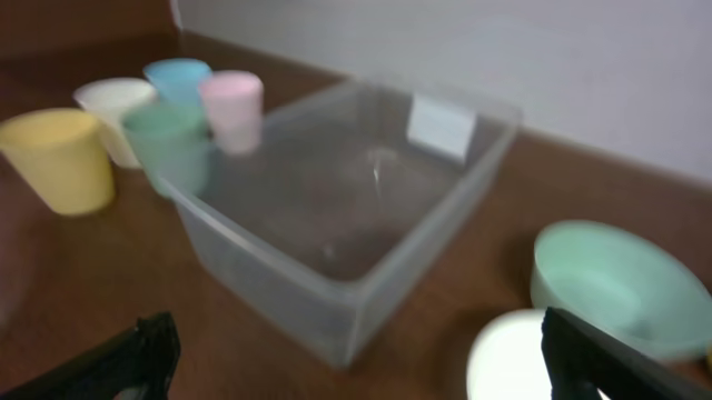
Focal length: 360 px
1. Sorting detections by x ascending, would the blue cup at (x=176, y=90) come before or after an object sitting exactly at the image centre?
before
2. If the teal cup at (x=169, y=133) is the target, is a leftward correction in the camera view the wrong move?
no
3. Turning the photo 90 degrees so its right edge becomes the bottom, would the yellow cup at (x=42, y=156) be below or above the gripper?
above
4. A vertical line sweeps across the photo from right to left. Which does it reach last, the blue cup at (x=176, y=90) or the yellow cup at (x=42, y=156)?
the yellow cup
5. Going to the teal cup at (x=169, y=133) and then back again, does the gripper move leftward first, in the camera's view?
yes
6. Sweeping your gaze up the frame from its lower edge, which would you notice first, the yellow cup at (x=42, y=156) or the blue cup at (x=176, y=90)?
the yellow cup
